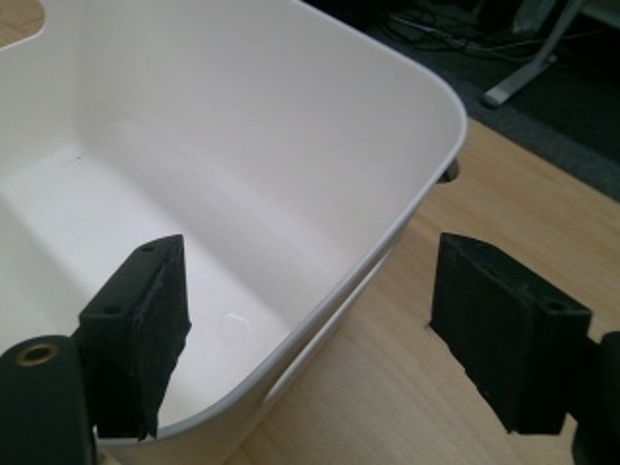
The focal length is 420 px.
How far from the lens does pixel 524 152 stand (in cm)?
40.0

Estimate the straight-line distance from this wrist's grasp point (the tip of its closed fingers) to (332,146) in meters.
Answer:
0.129

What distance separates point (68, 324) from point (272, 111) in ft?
0.564

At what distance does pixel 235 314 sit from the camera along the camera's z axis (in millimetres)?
254

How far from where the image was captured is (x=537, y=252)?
0.330 metres

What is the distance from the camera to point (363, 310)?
0.274m

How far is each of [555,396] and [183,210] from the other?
25.5 centimetres

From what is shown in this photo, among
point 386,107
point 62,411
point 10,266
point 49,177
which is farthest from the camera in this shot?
point 49,177

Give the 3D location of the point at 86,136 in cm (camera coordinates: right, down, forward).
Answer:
(-17.0, -7.3, 30.6)

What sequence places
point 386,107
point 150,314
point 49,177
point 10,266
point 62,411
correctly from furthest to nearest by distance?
point 49,177 > point 10,266 > point 386,107 > point 150,314 > point 62,411

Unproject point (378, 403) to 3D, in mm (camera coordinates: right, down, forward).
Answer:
(38, 97, 242)

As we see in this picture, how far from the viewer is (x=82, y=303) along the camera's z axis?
243 mm

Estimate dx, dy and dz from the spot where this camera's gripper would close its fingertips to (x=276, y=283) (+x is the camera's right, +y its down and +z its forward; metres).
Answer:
(-0.021, 0.026, 0.156)

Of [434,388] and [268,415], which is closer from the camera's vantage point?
[268,415]

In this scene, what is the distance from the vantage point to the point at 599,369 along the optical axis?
0.068m

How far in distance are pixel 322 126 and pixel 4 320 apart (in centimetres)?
21.3

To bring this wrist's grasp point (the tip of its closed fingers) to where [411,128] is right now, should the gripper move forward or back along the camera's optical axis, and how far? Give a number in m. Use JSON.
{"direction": "forward", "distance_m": 0.078}

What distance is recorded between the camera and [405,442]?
0.232 meters

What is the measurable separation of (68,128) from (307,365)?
240mm

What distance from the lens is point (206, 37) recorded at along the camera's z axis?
0.786 ft

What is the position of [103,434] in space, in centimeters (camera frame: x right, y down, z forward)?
(-3.4, 3.4, 6.7)

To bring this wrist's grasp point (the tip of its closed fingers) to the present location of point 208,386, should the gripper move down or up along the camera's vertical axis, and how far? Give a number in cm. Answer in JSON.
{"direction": "down", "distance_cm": 7.8}

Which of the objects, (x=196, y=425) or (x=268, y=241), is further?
(x=268, y=241)

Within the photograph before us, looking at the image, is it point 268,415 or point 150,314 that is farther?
point 268,415

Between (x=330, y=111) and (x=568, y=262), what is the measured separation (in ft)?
0.752

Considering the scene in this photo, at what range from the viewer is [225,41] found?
9.19 inches

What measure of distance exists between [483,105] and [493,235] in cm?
146.6
